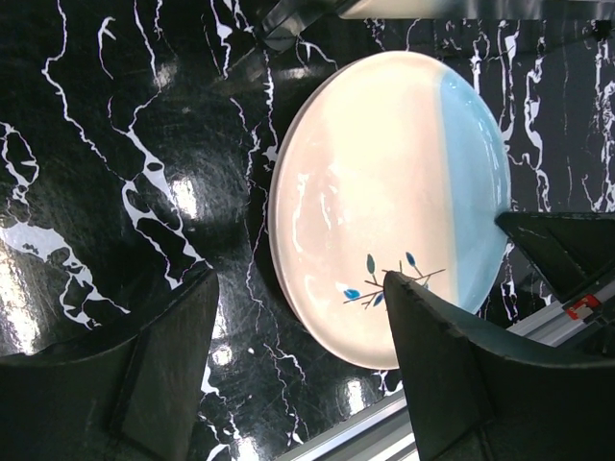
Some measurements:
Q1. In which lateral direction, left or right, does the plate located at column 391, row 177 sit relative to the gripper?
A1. Right.

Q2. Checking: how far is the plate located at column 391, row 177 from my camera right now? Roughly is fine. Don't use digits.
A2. Two hundred fifty millimetres.

